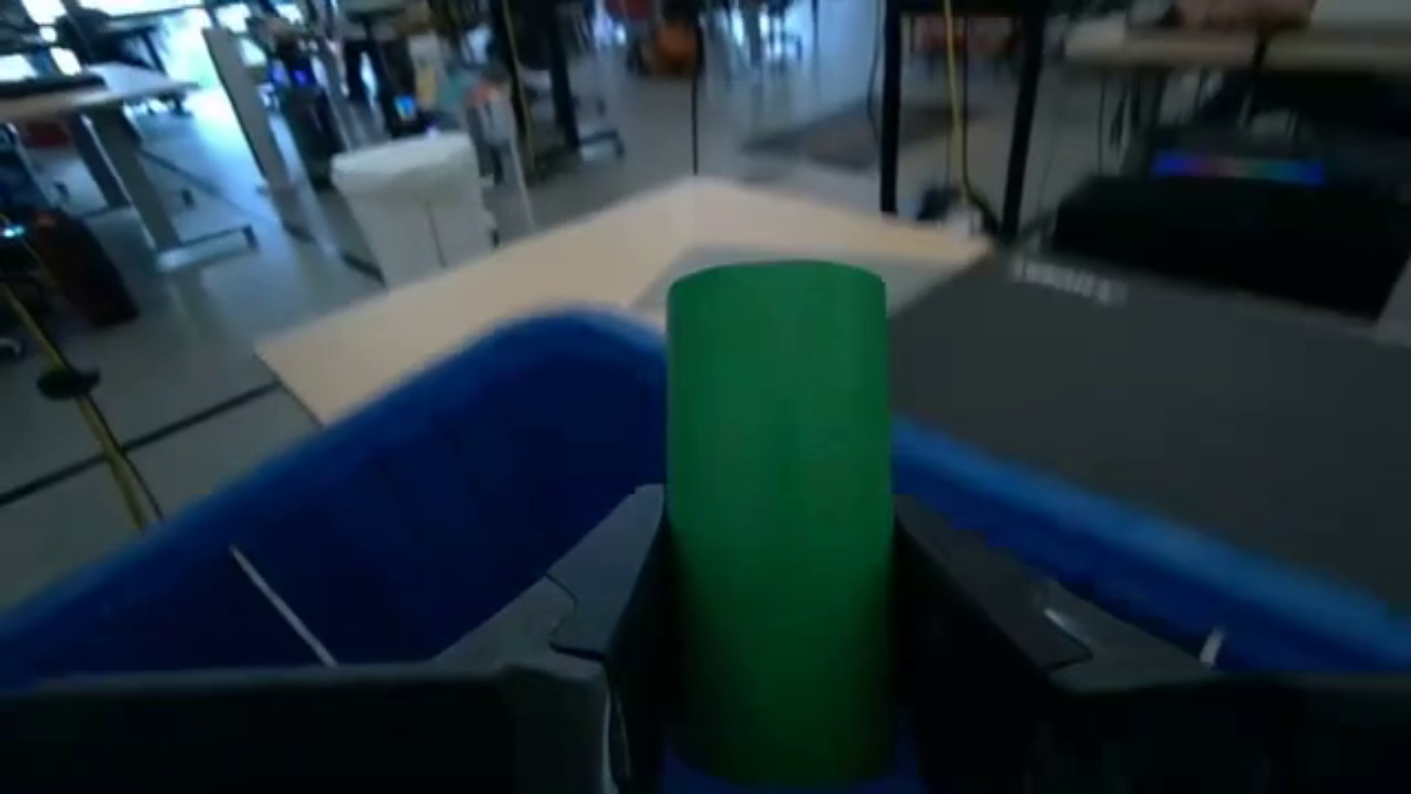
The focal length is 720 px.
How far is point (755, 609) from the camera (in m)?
0.090
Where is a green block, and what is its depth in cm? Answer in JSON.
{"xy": [777, 486], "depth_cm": 9.1}
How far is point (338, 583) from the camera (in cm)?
31.4
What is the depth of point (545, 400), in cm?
36.1
